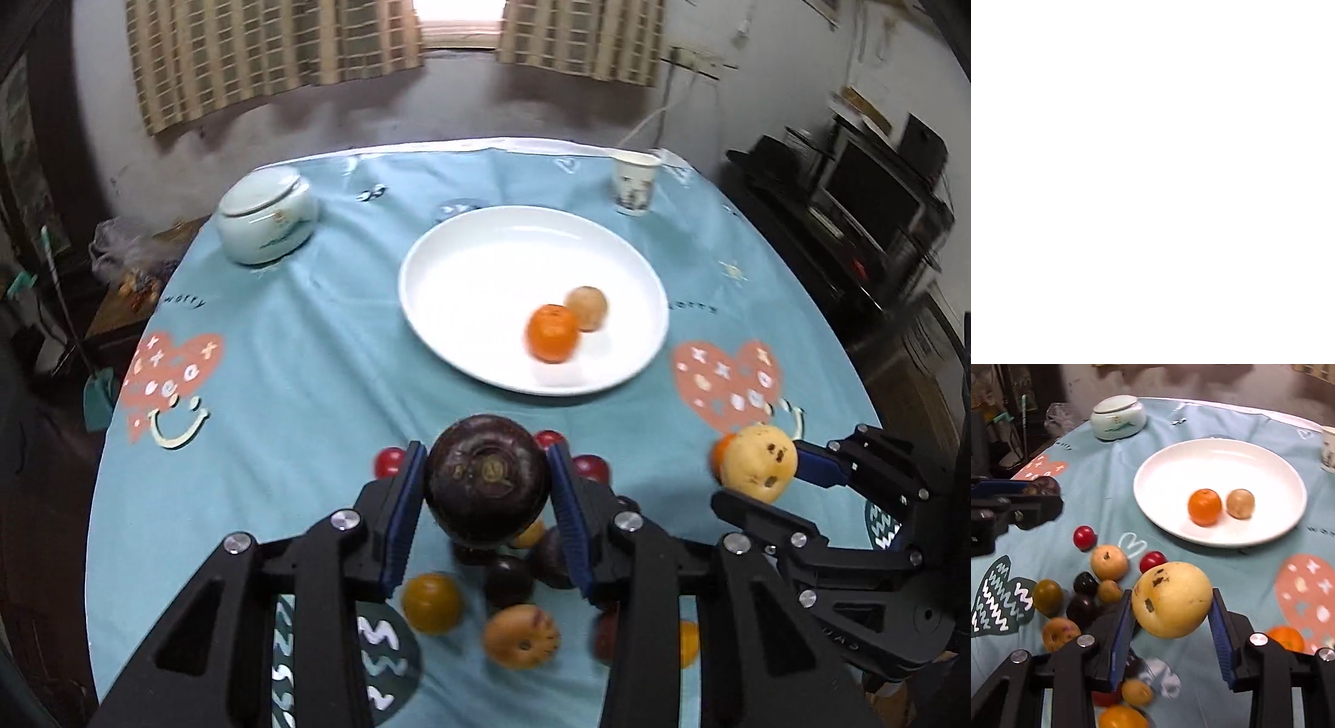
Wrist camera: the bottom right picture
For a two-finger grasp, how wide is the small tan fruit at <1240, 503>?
3.8 centimeters
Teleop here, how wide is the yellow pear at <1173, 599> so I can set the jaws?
3.7 centimeters
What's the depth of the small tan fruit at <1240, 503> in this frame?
29.0 centimeters
